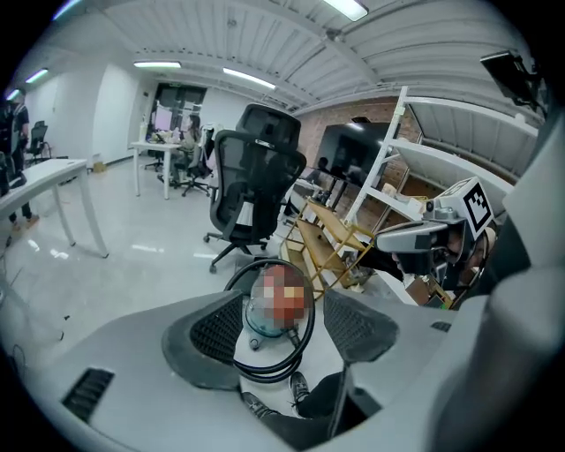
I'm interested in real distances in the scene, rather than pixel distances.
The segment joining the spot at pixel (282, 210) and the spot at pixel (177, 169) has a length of 1.94 metres.
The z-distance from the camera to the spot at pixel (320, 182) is 2.32 metres.
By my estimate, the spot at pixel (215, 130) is 1.51 metres from the camera.
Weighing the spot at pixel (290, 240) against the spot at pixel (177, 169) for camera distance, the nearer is the spot at pixel (290, 240).
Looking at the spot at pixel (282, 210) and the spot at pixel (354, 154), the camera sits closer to the spot at pixel (354, 154).
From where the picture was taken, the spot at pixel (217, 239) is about 1.35 metres away.
